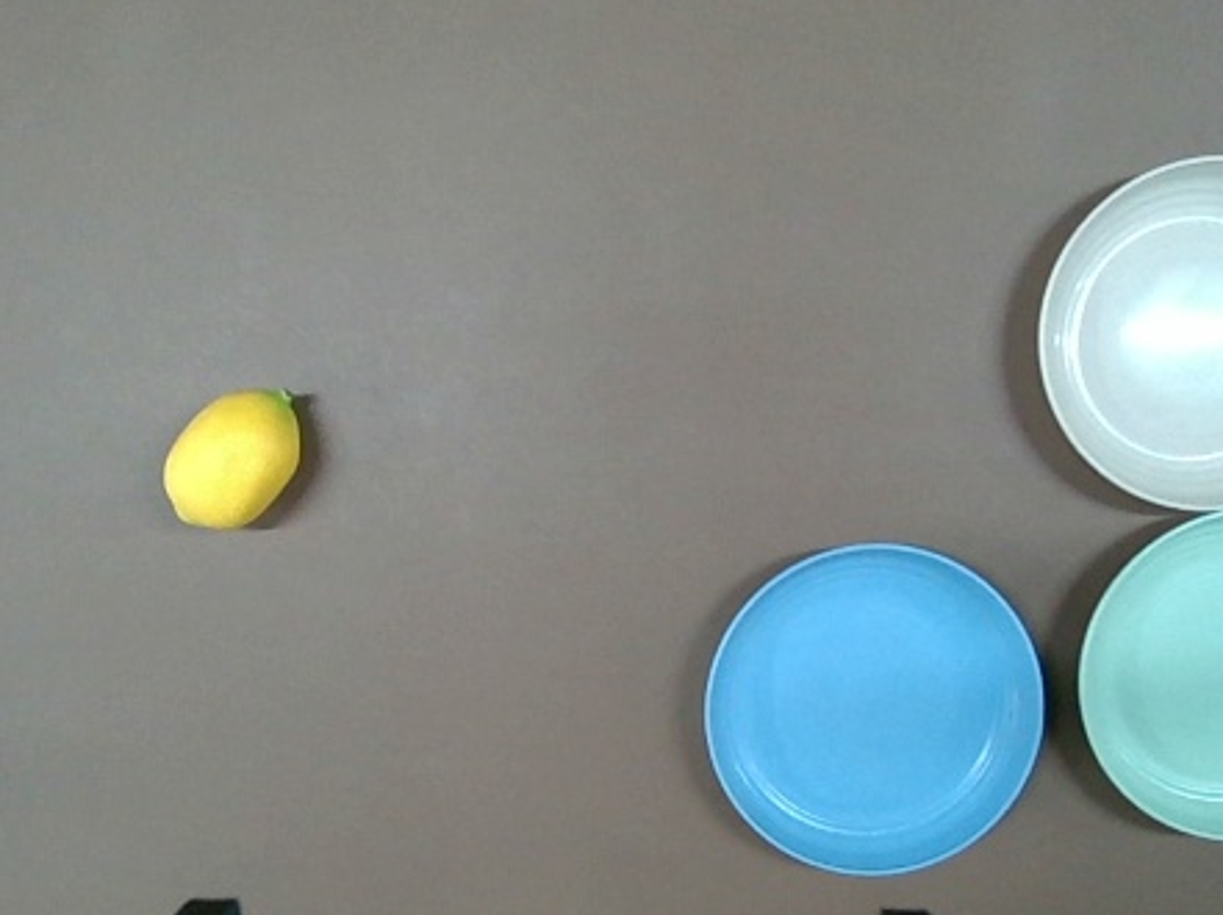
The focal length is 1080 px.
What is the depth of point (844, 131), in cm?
62.1
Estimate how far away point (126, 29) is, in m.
0.63
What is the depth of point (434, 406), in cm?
64.3
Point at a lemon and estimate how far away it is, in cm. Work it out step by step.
Location: (237, 458)
Opposite edges: (231, 395), (231, 528)
Span in the image = 528 - 395 = 133 px
Physical span: about 7.5 cm
Distance from the camera = focal length * physical span / span in the image = 1080 * 7.5 / 133 = 60.9 cm
